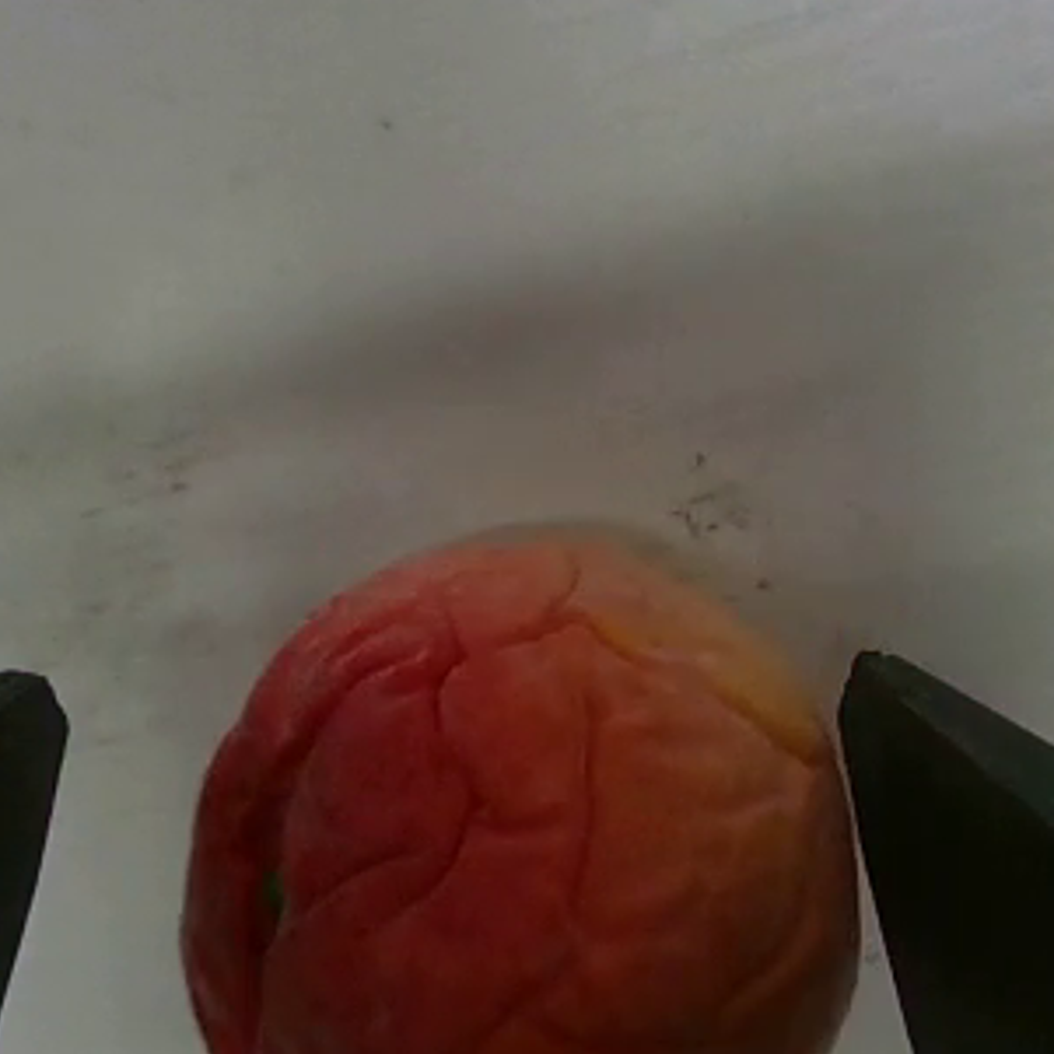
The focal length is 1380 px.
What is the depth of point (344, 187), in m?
0.152
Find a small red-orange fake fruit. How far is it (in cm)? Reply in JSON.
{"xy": [523, 880], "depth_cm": 11.7}
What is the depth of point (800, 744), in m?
0.127
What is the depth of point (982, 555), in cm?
14.8
